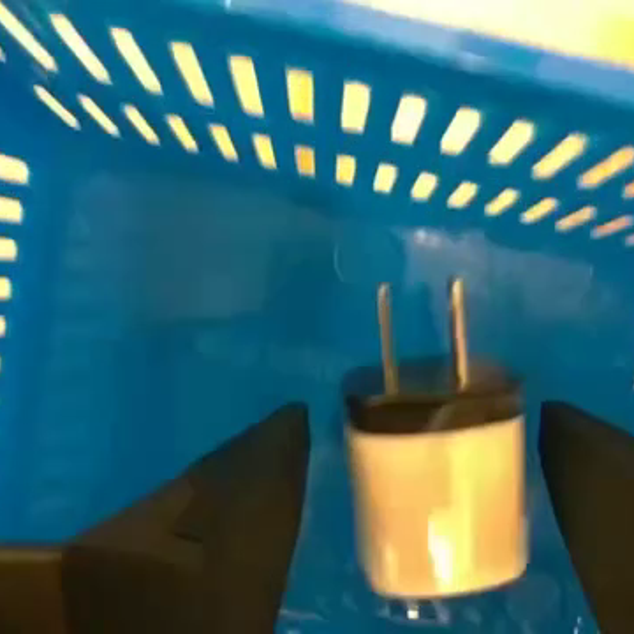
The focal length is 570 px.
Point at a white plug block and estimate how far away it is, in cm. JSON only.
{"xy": [435, 479], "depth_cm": 8.7}
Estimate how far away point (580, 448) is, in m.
0.089
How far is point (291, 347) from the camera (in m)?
0.110
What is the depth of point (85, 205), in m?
0.104
